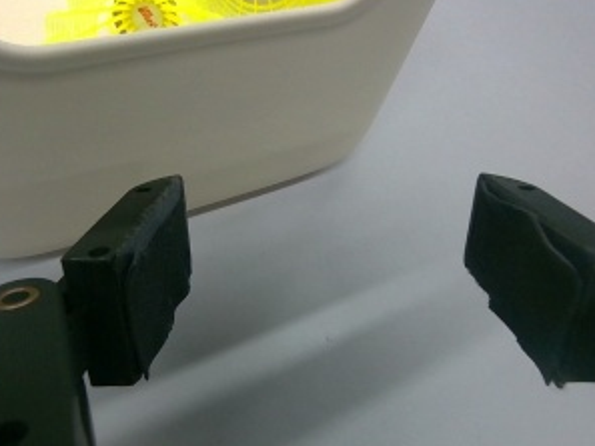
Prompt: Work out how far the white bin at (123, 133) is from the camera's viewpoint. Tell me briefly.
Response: 10.6 cm or so.

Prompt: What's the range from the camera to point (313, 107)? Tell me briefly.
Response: Estimated at 13.3 cm.

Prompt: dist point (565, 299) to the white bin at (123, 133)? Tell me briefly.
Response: Straight line: 10.1 cm.

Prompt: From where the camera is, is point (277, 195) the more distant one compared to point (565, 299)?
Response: Yes

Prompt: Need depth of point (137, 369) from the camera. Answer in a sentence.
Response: The camera is 7.7 cm from point (137, 369).

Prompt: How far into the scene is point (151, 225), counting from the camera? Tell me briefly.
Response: Close to 8.3 cm.

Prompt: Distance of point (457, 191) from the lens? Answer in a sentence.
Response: It's about 19.4 cm away.

